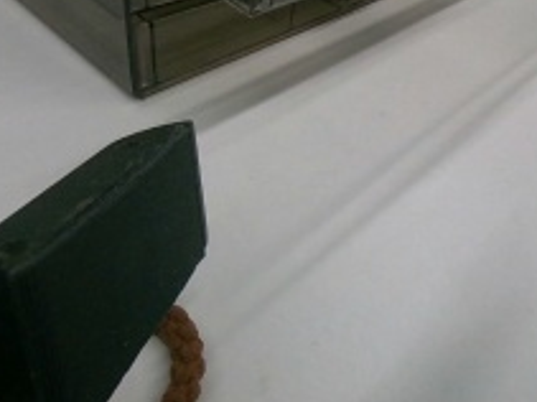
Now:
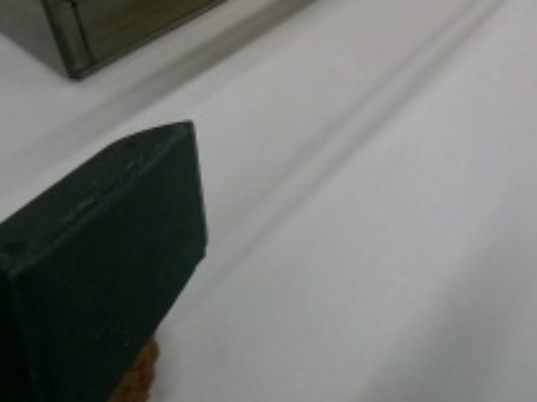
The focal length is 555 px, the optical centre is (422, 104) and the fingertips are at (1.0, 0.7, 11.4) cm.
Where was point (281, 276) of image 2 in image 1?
[326, 307]
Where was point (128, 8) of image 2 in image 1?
[197, 36]
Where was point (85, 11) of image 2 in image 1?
[159, 33]
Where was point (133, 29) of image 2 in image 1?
[198, 56]
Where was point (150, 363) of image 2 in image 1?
[196, 379]
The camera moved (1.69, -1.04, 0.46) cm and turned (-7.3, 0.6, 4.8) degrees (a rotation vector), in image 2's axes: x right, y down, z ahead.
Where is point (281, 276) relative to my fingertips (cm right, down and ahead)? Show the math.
Match in image 1: (326, 307)
Lens distortion: small
Corrected for the turn = (326, 307) rotated by (7.3, -0.6, -4.8) degrees = (338, 238)
Shift in x = 338 - 281 = 57 px
Pixels from centre = 338 - 422 = -84 px
Depth = (focal length · move right - pixels from centre · move ahead) / shift = (555 · 1.69 - (-84) · 0.46) / 57 = (937.95 - (-38.64)) / 57 = 976.59 / 57 = 17.1 cm
Right of the camera = (x - centre x) · depth / focal length = (281 - 422) · 17.1 / 555 = -4.3 cm
Down from the camera = (y - centre y) · depth / focal length = (276 - 104) · 17.1 / 555 = 5.3 cm
From the fingertips = (right, down, depth) - fingertips = (-4.3, 5.3, 17.1) - (1.0, 0.7, 11.4) = (-5.3, 4.6, 5.7) cm
Between the fingers? no
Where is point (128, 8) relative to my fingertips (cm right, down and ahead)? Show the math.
Match in image 1: (197, 36)
Lens distortion: small
Corrected for the turn = (197, 36) rotated by (7.3, -0.6, -4.8) degrees = (177, -18)
Shift in x = 177 - 128 = 49 px
Pixels from centre = 177 - 422 = -245 px
Depth = (focal length · move right - pixels from centre · move ahead) / shift = (555 · 1.69 - (-245) · 0.46) / 49 = (937.95 - (-112.7)) / 49 = 1050.65 / 49 = 21.4 cm
Right of the camera ≈ -11.5 cm
Down from the camera ≈ -3.7 cm
From the fingertips = (right, down, depth) - fingertips = (-11.5, -3.7, 21.4) - (1.0, 0.7, 11.4) = (-12.5, -4.4, 10.0) cm
Between the fingers? no
